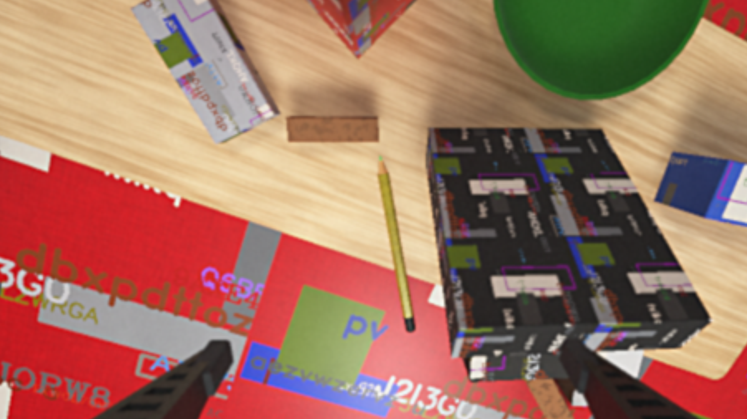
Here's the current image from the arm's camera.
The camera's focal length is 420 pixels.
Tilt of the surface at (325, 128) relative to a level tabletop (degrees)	0
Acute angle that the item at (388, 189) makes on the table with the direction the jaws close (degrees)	80
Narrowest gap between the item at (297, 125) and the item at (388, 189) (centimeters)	0.9
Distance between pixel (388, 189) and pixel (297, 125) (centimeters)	6.4
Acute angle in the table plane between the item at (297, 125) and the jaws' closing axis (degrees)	0
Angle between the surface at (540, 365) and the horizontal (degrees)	0
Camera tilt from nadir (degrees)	13
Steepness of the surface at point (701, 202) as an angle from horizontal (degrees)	89
